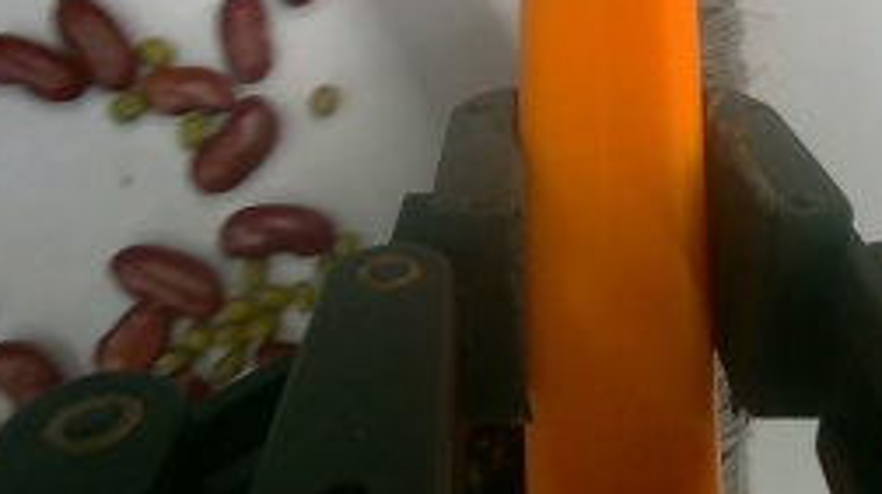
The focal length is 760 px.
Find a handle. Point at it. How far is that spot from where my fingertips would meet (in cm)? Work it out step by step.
Where the fingertips would meet: pixel (611, 205), depth ≈ 11.2 cm
Handle: pixel (607, 92), depth ≈ 7.7 cm
Ahead = object depth - fingertip depth = 7.7 - 11.2 = -3.5 cm
Right of the fingertips ≈ -0.3 cm
Down from the fingertips ≈ -1.3 cm
Distance = √(ahead² + right² + down²) = √((-3.5)² + (-0.3)² + (-1.3)²) = 3.7 cm
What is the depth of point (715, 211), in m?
0.08
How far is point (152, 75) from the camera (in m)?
0.12
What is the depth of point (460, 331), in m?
0.07
